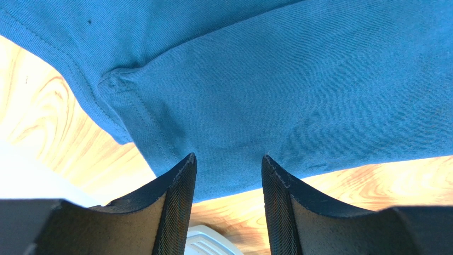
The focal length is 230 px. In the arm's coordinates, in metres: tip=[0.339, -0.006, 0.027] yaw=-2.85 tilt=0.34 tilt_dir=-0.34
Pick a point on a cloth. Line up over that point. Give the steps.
Cloth: at (307, 81)
Going straight down, the gripper lands at: (233, 148)
Error right in the image ≈ 0.038 m
Error up in the image ≈ 0.054 m
Image right, in the arm's axes = (cos(yaw), sin(yaw)) = (cos(-2.85), sin(-2.85)) = (-0.958, -0.287)
Image up, in the arm's axes = (-sin(yaw), cos(yaw)) = (0.287, -0.958)
Move = error right × image right + error up × image up = 0.038 × (-0.958, -0.287) + 0.054 × (0.287, -0.958) = (-0.021, -0.063) m
Target = tip + move = (0.339, -0.006) + (-0.021, -0.063) = (0.318, -0.069) m
Distance to move = √((-0.021)² + (-0.063)²) = 0.066 m
Lined up before the move (within 0.02 m)? 0.066 ≥ 0.02, so no
